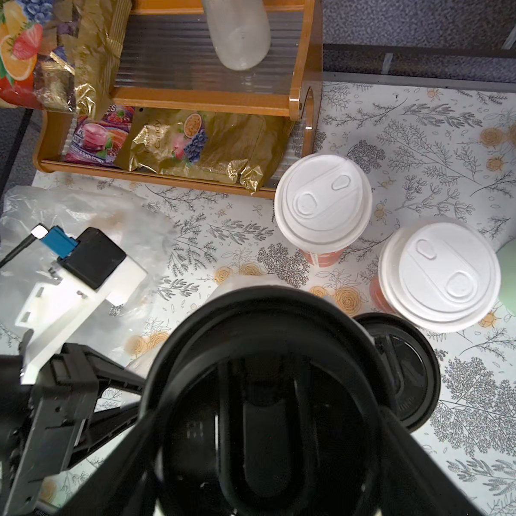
Please compare the black lid seen at (403, 348) and the white lid seen at (324, 199) and say which is nearer to the camera. black lid
Find the true width of the white lid seen at (324, 199). (Unit: cm) Roughly is fine. Digits only. 9
